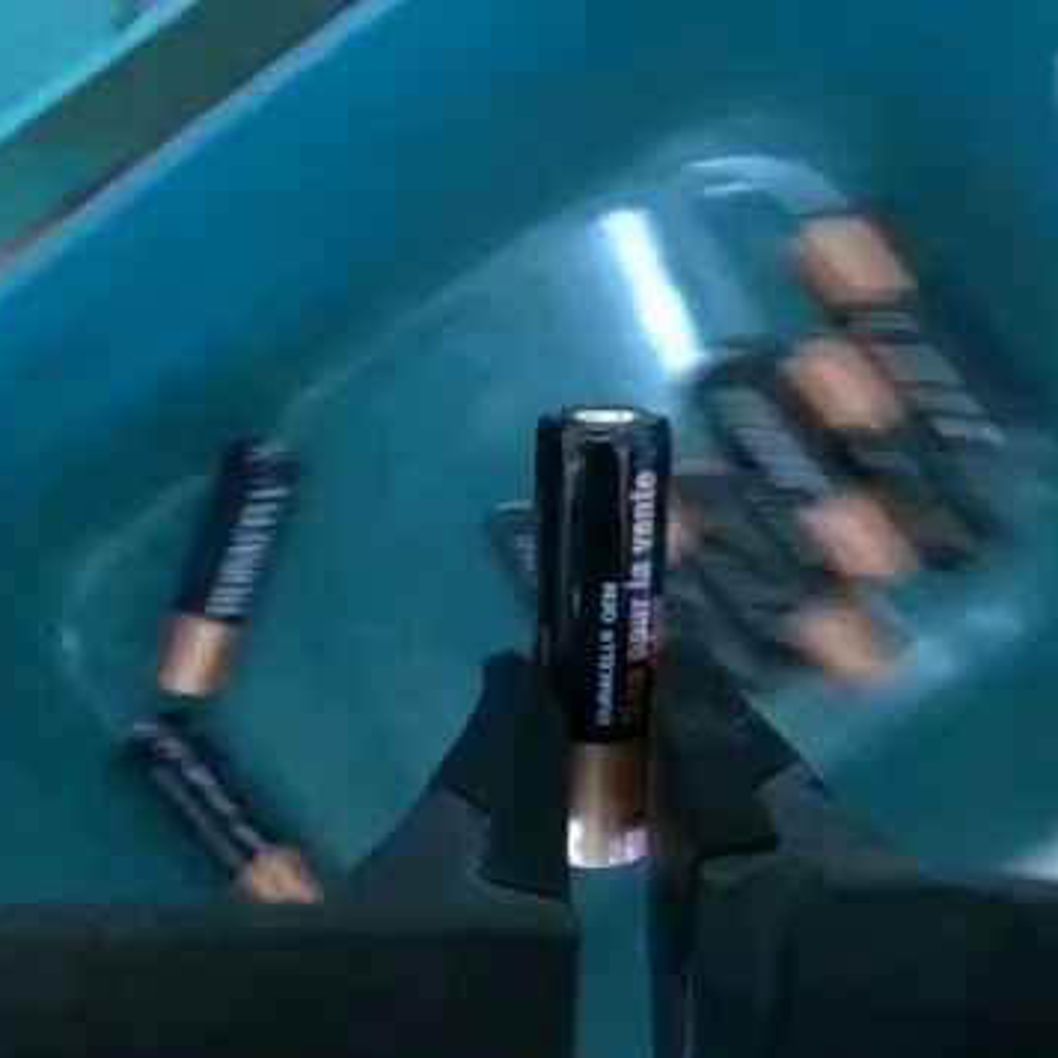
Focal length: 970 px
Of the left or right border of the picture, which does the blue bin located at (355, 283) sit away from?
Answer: right
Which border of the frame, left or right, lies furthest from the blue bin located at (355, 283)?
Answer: right
